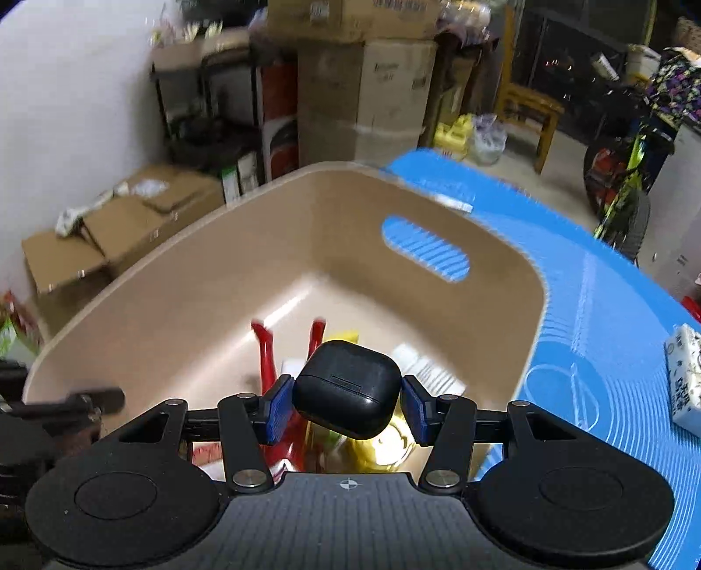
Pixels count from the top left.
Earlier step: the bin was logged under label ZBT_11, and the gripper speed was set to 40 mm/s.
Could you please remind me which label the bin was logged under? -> The bin was logged under label ZBT_11.
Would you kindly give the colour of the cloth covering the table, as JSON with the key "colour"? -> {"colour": "blue"}
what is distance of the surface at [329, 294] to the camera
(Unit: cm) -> 31.7
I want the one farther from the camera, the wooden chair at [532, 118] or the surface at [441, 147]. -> wooden chair at [532, 118]
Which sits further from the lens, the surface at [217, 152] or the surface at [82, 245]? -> surface at [217, 152]
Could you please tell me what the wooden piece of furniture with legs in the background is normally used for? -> Sitting on
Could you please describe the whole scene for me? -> A black gripper is holding a small, rounded black case in front of a large beige bin with several colourful items inside. The bin stands on a blue-covered table in a cluttered room. Cardboard boxes, a wooden chair and a bicycle can be seen in the background.
